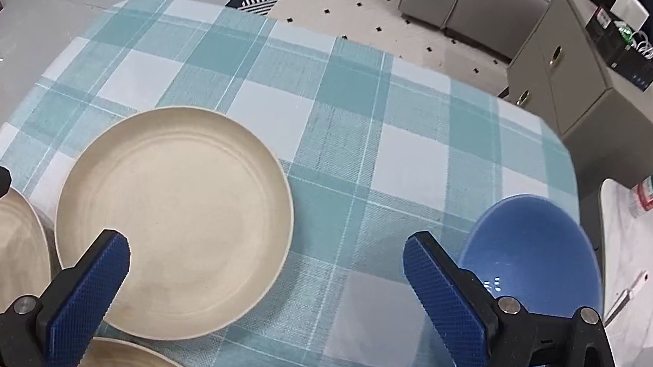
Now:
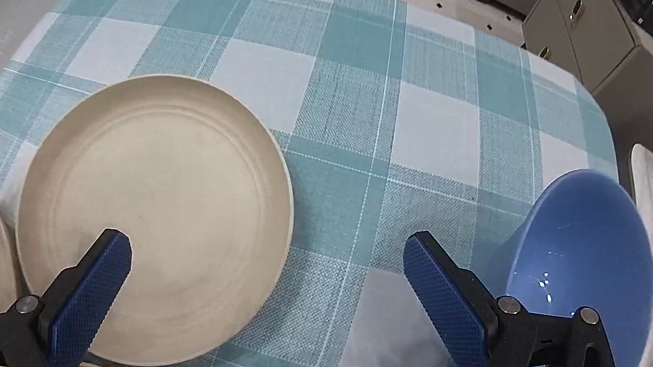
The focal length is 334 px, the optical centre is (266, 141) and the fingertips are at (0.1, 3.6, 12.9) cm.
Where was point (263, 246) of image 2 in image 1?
[267, 249]
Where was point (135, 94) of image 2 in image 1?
[164, 121]
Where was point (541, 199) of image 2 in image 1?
[483, 217]
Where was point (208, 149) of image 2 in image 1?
[223, 169]
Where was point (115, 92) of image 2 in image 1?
[147, 117]
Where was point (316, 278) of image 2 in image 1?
[308, 276]
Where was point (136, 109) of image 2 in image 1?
[164, 133]
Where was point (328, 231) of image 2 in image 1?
[318, 239]
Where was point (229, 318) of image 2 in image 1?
[238, 302]
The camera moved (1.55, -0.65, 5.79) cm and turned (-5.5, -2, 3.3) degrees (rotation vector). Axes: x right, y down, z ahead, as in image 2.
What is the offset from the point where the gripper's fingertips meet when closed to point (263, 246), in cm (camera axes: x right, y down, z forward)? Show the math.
Match in image 1: (267, 249)
Lens distortion: small
With the camera's turn undone = (267, 249) rotated by (5.5, 2, -3.3) degrees = (284, 214)
Shift in y = 214 - 246 = -32 px
Pixels from centre = 214 - 141 = 73 px
Depth = (focal length * move down - pixels from centre * move ahead) / shift = (334 * (-0.65) - 73 * 5.79) / (-32) = (-217.1 - 422.67) / (-32) = -639.77 / (-32) = 20.0 cm
Right of the camera ~ -0.1 cm
Down from the camera ~ 6.5 cm
From the fingertips = (right, down, depth) - fingertips = (-0.1, 6.5, 20.0) - (0.1, 3.6, 12.9) = (-0.2, 2.9, 7.1) cm
If I closed now, would that point be between the fingertips? no
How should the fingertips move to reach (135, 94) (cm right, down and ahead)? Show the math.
Match in image 1: (164, 121)
Lens distortion: too large to triangulate
Depth ~ 23.9 cm
Right of the camera ~ -10.0 cm
Down from the camera ~ -3.6 cm
From the fingertips = (right, down, depth) - fingertips = (-10.0, -3.6, 23.9) - (0.1, 3.6, 12.9) = (-10.1, -7.2, 11.0) cm
If I closed now, would that point be between the fingertips? no
